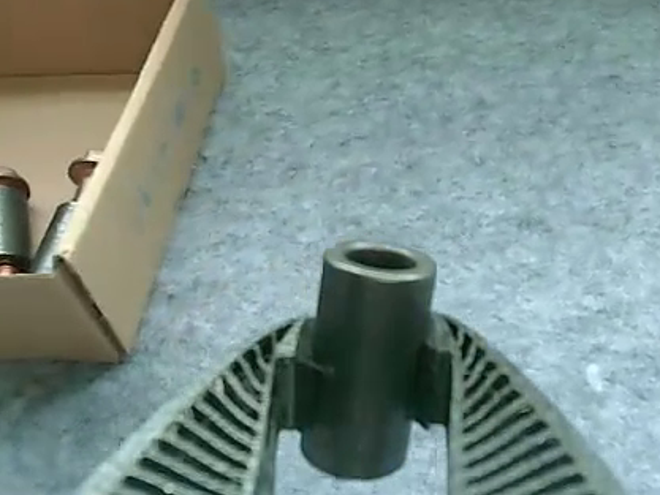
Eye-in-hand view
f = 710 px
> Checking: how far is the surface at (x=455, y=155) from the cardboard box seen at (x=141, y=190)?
About 0.119 m
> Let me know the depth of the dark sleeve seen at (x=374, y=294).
About 0.105 m
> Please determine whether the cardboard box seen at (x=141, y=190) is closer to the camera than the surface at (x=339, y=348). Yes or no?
No
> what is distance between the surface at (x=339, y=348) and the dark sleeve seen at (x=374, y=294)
About 0.011 m
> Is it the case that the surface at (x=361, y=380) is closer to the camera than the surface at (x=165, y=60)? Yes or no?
Yes
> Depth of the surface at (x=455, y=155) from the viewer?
About 0.280 m
